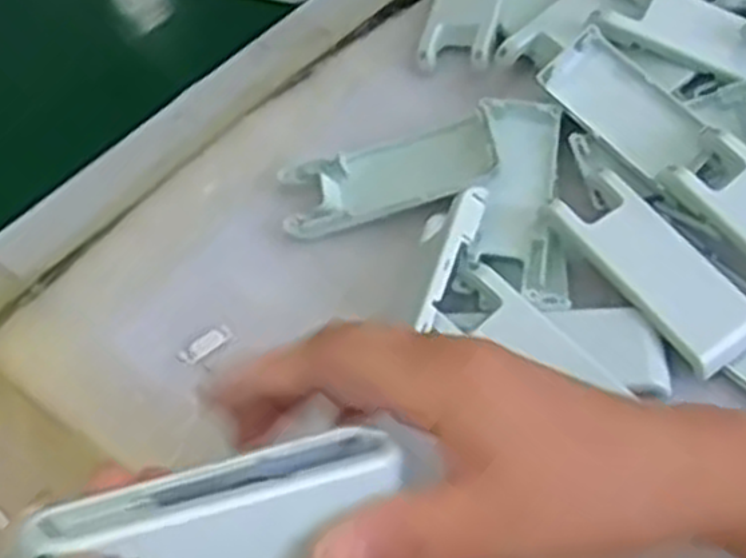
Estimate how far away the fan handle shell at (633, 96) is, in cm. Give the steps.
Endpoints: (561, 51), (695, 172)
Physical span ≈ 8.3 cm
Span in pixels = √((695 - 561)² + (172 - 51)²) = 181 px
Focal length ≈ 1040 px
Depth = focal length × physical span / span in pixels = 1040 × 8.3 / 181 = 47.7 cm
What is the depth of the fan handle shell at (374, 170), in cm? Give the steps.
Endpoints: (284, 221), (495, 159)
Physical span ≈ 10.4 cm
Span in pixels = √((495 - 284)² + (221 - 159)²) = 220 px
Depth = focal length × physical span / span in pixels = 1040 × 10.4 / 220 = 49.2 cm
